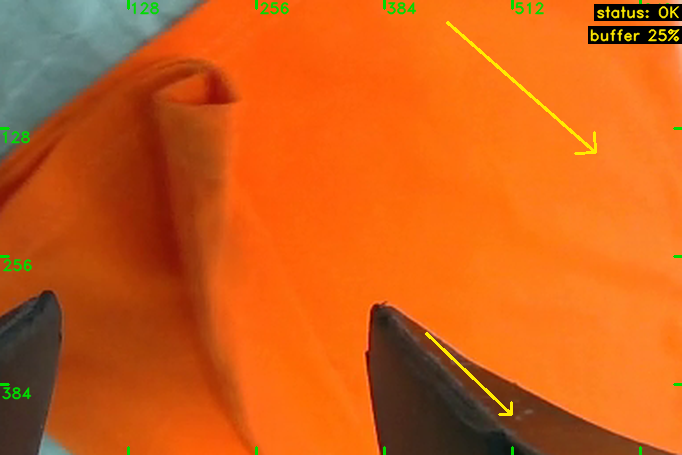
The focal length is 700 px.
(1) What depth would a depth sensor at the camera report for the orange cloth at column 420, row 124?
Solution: The camera is 246 millimetres from the orange cloth at column 420, row 124.
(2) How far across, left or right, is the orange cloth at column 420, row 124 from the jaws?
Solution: Something like 69 millimetres right.
